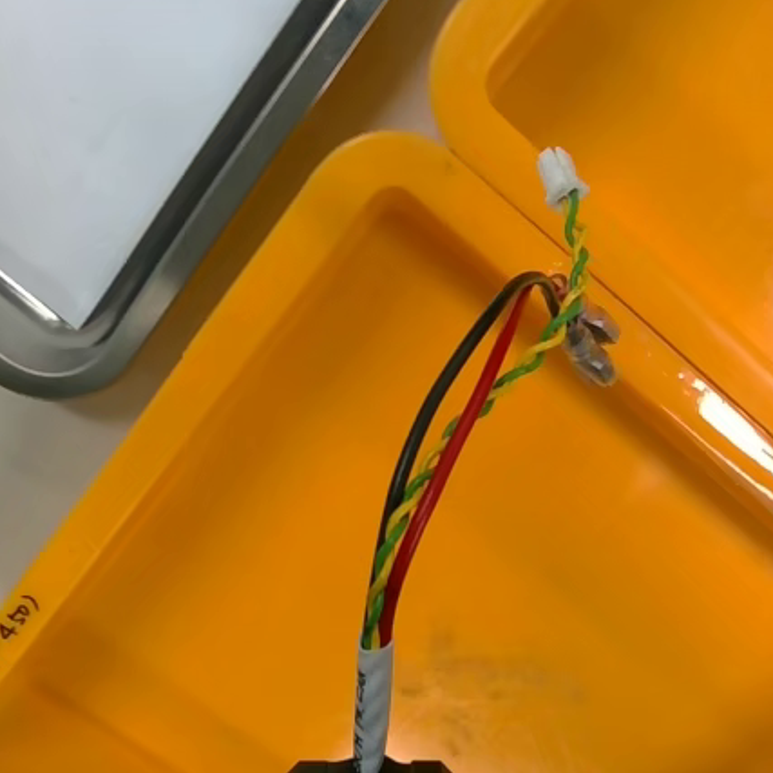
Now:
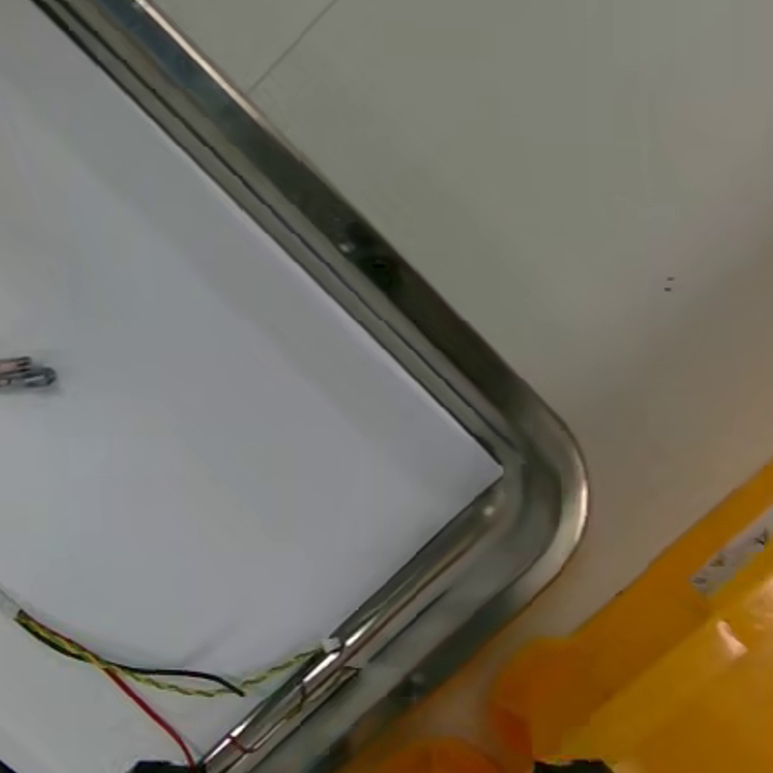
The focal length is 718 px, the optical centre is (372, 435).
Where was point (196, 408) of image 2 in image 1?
out of view
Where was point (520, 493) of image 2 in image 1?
out of view
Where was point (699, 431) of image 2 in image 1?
out of view
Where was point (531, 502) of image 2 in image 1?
out of view
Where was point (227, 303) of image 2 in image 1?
out of view
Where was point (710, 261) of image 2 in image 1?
out of view
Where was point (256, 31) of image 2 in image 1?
out of view
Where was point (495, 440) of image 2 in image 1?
out of view
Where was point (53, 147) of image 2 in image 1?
out of view
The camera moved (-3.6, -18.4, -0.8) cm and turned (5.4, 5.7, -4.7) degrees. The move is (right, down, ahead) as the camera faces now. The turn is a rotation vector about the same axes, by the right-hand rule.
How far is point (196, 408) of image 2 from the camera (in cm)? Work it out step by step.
In image 1: out of view, so can't triangulate
Estimated depth ≈ 24.1 cm
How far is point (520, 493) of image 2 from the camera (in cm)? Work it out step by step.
In image 1: out of view, so can't triangulate
Estimated depth ≈ 24.1 cm
